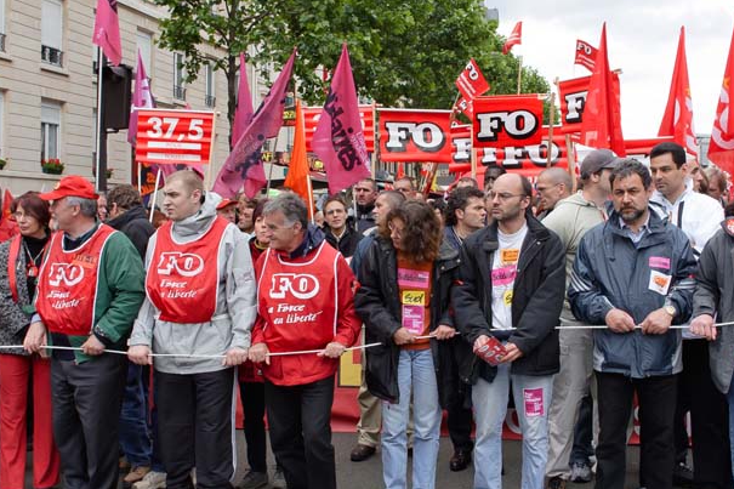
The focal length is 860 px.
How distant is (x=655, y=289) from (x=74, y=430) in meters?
3.60

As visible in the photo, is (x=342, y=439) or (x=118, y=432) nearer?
(x=118, y=432)

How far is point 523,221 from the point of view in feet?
16.3

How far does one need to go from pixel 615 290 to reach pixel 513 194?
78 cm

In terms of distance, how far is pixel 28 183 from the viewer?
920 inches

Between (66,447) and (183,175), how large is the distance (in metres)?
1.86

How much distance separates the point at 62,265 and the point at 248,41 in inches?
560

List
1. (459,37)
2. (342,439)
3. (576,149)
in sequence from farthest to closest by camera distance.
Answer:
1. (459,37)
2. (576,149)
3. (342,439)

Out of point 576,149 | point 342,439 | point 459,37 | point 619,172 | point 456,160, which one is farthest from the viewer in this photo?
point 459,37

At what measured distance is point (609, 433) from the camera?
4.86m

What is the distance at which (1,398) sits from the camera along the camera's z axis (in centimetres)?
575

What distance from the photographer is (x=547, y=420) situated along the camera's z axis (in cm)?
501

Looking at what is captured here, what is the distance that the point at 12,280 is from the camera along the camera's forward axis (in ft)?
18.9

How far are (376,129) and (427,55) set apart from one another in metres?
17.0

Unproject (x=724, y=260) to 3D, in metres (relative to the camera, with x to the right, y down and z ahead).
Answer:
(1.94, 0.09, 4.59)

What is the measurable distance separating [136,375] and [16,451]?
3.10 ft

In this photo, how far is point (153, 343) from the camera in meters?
5.26

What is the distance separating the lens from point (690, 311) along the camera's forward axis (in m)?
4.69

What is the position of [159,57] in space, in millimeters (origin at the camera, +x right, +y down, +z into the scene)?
(-7155, -6460, 29828)

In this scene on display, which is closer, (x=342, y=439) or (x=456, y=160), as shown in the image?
(x=342, y=439)

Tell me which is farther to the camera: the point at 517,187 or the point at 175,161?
the point at 175,161

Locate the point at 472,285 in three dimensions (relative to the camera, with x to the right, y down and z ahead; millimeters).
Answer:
(620, 241, 5031)

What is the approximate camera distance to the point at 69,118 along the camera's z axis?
82.1 feet
